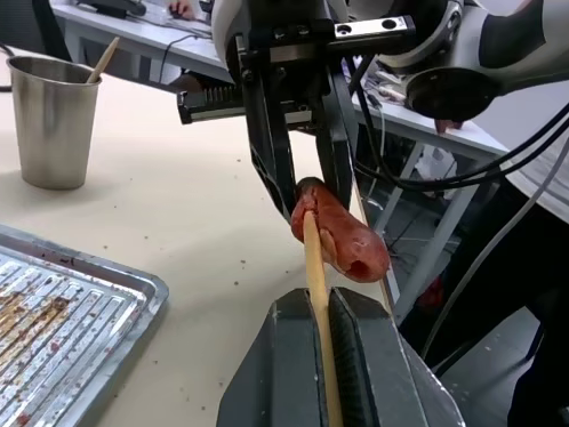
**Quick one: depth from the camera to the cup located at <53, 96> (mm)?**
315 millimeters

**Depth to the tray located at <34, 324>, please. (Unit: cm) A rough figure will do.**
22 centimeters

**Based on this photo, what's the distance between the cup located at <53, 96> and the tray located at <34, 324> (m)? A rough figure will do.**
0.18 meters

